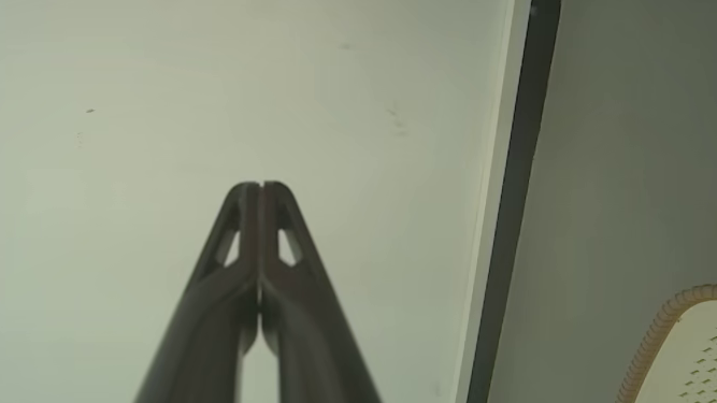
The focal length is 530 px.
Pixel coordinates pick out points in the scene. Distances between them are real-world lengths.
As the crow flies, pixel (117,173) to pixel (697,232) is 65 cm.
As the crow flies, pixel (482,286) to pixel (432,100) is 32 cm.
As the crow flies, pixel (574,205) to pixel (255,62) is 45 cm.
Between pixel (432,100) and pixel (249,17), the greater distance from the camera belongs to pixel (432,100).
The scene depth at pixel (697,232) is 55 cm.
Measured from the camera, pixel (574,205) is 71 cm away.
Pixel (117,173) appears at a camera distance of 63 cm.
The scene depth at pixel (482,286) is 85 cm.
